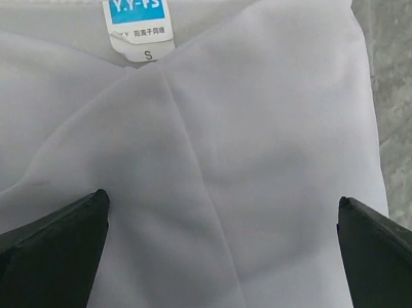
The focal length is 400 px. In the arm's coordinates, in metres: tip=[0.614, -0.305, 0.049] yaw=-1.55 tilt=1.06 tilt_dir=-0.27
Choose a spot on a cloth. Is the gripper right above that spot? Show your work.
Cloth: pixel (218, 144)
Spot straight below the gripper: (203, 203)
Gap right in the image: about 0.005 m
Gap up in the image: about 0.025 m
Image right, in the arm's axes = (cos(yaw), sin(yaw)) = (cos(-1.55), sin(-1.55)) = (0.021, -1.000)
Image up, in the arm's axes = (-sin(yaw), cos(yaw)) = (1.000, 0.021)
Move = gap right * image right + gap up * image up = 0.005 * (0.021, -1.000) + 0.025 * (1.000, 0.021) = (0.025, -0.004) m
Target = tip + move = (0.614, -0.305) + (0.025, -0.004) = (0.639, -0.309) m
Length of the move = sqrt(0.025^2 + (-0.004)^2) = 0.025 m
Lined up (within 0.02 m)? 0.025 >= 0.02, so no
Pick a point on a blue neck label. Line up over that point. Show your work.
Blue neck label: pixel (136, 16)
Spot straight below the gripper: (203, 203)
Gap right in the image: about -0.030 m
Gap up in the image: about 0.076 m
Image right, in the arm's axes = (cos(yaw), sin(yaw)) = (cos(-1.55), sin(-1.55)) = (0.021, -1.000)
Image up, in the arm's axes = (-sin(yaw), cos(yaw)) = (1.000, 0.021)
Move = gap right * image right + gap up * image up = -0.030 * (0.021, -1.000) + 0.076 * (1.000, 0.021) = (0.075, 0.032) m
Target = tip + move = (0.614, -0.305) + (0.075, 0.032) = (0.689, -0.273) m
Length of the move = sqrt(0.075^2 + 0.032^2) = 0.082 m
Already lined up (within 0.02 m)? 0.082 >= 0.02, so no
